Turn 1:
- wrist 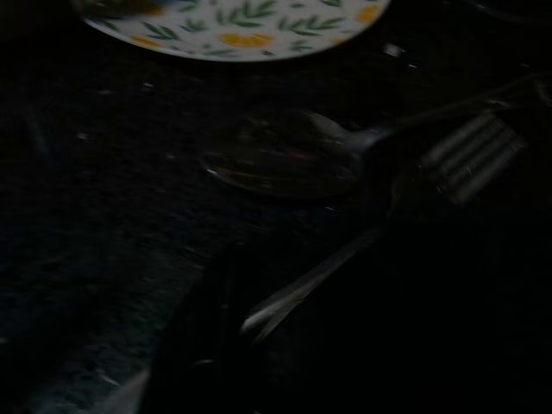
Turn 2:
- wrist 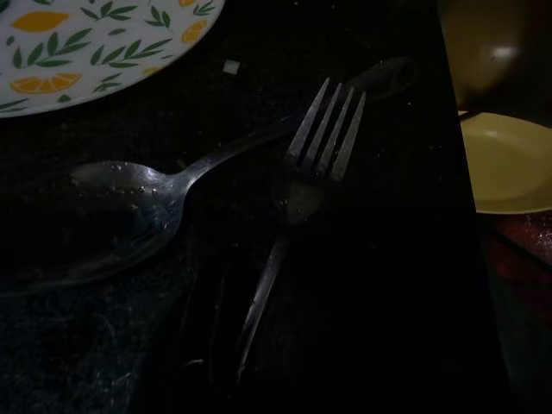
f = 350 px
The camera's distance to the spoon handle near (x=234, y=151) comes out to 13.2 cm.
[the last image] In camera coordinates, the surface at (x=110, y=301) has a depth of 10.3 cm.
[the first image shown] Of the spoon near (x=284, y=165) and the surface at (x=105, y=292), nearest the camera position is the surface at (x=105, y=292).
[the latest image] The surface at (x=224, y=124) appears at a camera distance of 13.9 cm.
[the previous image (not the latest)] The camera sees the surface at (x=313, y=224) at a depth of 11.3 cm.
